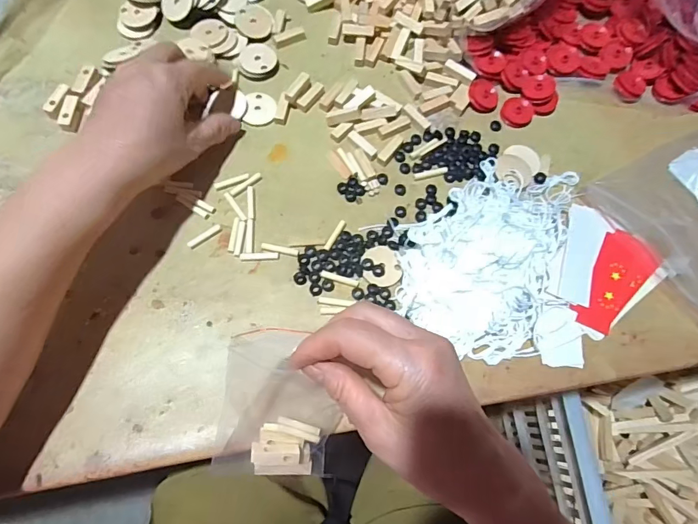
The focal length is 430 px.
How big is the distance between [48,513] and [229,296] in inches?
35.79

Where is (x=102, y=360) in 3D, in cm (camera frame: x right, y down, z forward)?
(-18.2, 7.4, 31.0)

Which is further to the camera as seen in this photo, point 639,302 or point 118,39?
point 118,39

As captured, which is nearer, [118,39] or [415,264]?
[415,264]

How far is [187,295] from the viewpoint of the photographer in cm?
33.6

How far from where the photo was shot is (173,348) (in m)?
0.32

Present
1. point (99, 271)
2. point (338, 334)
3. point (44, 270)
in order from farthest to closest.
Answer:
point (99, 271)
point (44, 270)
point (338, 334)

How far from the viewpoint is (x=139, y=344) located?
1.040 feet

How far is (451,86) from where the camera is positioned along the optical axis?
0.42 m

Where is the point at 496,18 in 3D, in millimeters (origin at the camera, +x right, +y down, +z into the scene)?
(128, -209, 400)

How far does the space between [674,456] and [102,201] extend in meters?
0.77

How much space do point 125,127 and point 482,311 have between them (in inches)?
11.06

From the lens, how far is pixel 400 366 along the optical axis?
0.21 metres

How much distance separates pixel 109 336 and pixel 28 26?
31.7 centimetres

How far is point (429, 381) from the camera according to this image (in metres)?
0.20

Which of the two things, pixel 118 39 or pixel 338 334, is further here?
pixel 118 39

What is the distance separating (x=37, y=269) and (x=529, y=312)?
1.109 feet

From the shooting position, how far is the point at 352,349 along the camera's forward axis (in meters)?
0.22

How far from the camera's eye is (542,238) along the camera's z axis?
0.35 metres

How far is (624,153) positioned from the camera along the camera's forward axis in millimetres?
404

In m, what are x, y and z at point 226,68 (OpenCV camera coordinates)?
(-0.113, -0.176, 0.417)

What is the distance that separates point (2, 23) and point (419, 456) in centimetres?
51.8

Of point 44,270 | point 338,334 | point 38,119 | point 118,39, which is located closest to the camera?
point 338,334
